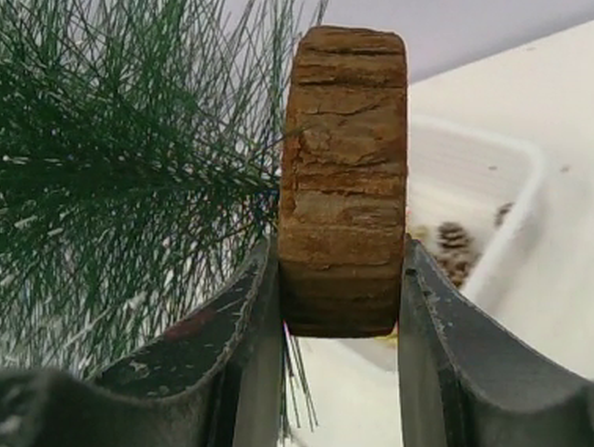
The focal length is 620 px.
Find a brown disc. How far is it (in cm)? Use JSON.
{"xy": [341, 217], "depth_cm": 12.3}
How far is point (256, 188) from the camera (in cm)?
16.7
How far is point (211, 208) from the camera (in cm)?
16.6
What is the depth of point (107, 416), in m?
0.039
